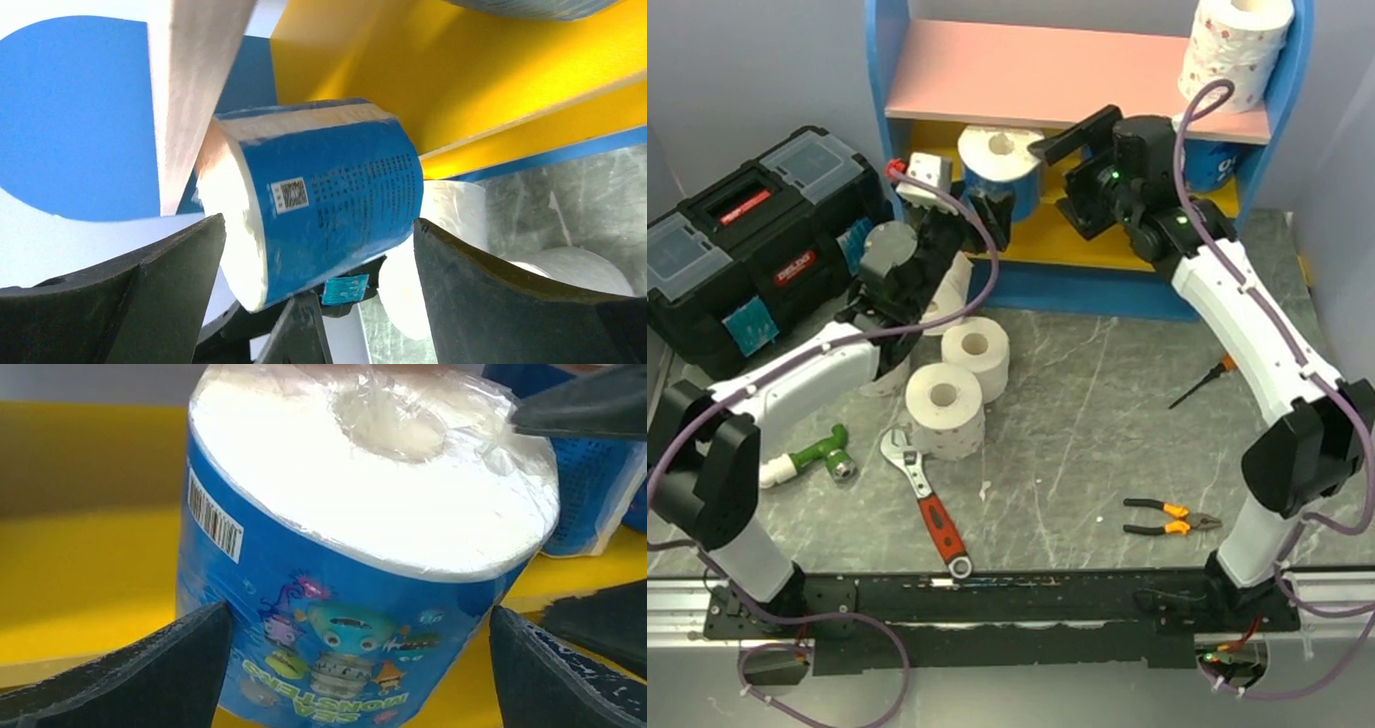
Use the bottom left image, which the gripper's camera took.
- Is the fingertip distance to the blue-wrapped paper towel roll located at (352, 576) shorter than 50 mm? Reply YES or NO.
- YES
